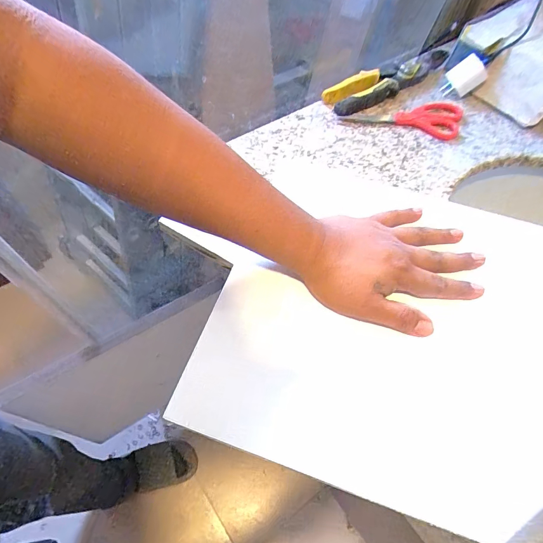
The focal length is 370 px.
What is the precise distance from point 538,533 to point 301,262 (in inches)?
9.29

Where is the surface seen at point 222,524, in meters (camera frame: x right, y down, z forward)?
(-0.137, 0.707, 1.024)

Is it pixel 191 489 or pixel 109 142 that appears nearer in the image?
pixel 109 142

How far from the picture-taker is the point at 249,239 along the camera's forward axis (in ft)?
0.982

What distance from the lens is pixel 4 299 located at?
1327mm

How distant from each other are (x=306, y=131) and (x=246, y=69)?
1.602 ft

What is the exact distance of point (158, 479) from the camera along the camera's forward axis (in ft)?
3.352

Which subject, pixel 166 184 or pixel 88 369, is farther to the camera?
pixel 88 369

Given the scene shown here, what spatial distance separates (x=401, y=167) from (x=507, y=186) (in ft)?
0.560

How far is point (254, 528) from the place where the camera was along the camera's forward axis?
1.018 m

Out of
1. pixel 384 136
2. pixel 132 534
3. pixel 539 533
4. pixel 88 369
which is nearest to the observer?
pixel 539 533

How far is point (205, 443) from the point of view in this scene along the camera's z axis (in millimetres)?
1144

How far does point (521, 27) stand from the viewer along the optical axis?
0.526 meters

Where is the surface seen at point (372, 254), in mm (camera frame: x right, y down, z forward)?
(86, -14, 312)

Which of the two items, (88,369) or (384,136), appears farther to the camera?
(88,369)

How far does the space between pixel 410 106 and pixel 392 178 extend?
162mm

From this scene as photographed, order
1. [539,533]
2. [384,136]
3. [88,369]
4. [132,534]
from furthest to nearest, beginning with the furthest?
[132,534], [88,369], [384,136], [539,533]

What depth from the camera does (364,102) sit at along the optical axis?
0.541 m

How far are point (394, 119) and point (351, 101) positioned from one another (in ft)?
0.224

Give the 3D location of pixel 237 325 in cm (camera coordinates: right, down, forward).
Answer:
(-3.0, 4.8, 32.5)

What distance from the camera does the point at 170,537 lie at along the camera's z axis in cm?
101.2

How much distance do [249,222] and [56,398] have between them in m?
0.642

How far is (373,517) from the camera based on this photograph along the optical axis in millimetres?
981
